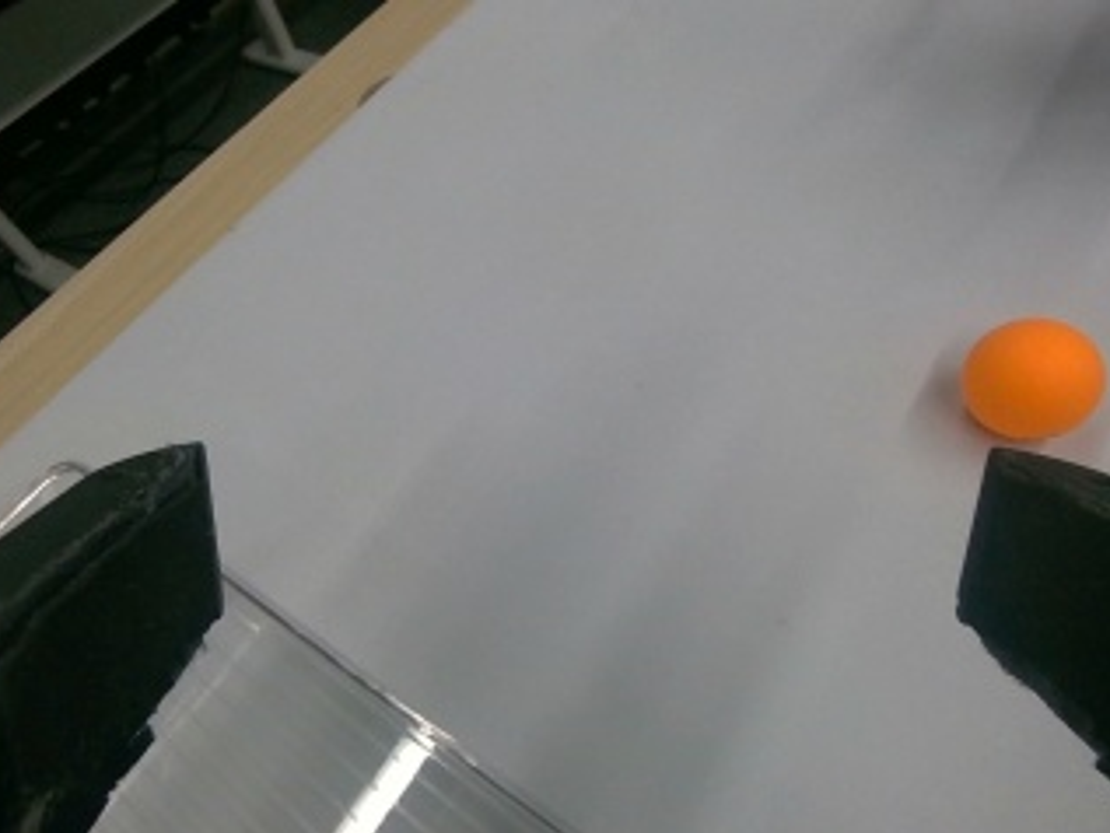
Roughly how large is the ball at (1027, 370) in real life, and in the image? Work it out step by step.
Real size ≈ 4.1 cm
Endpoints: (1010, 320), (1050, 439)
Apparent size = √((1050 − 1010)² + (439 − 320)²) = 126 px
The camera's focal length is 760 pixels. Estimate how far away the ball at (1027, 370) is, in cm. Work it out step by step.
Distance = focal length × real size ÷ apparent size = 760 × 4.1 ÷ 126 = 24.7 cm
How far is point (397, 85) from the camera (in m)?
0.457
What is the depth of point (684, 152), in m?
0.380
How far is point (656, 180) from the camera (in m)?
0.372
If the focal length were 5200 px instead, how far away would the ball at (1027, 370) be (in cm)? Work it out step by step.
Distance = focal length × real size ÷ apparent size = 5200 × 4.1 ÷ 126 = 169.2 cm
